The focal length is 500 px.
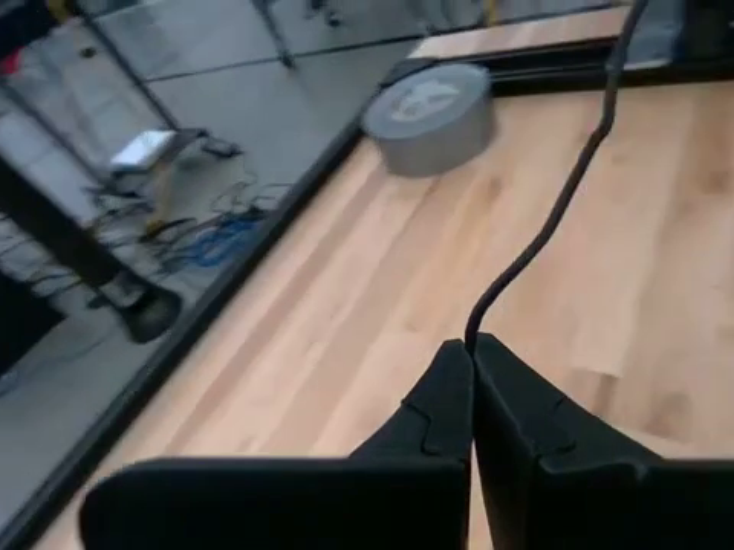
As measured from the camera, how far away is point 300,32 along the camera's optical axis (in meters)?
3.58

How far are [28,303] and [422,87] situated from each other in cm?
220.1

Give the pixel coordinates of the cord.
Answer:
(473, 327)

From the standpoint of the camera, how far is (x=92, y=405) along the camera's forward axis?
5.788 ft

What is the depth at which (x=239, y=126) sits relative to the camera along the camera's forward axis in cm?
286.6

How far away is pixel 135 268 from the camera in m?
2.23

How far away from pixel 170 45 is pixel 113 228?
296.0 centimetres

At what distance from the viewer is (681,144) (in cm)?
38.5

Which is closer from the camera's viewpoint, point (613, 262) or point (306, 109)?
point (613, 262)

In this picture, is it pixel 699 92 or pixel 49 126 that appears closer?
pixel 699 92

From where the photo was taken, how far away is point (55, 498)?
0.40 metres

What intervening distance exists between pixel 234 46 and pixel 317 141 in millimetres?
2164

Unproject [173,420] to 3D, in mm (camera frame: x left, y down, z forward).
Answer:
(156, 120, 421)

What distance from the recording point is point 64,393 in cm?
188.2

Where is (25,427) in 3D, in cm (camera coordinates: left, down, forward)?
(118.2, 53.2, 184.0)

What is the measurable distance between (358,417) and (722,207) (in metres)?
0.30

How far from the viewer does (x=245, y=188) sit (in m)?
2.34
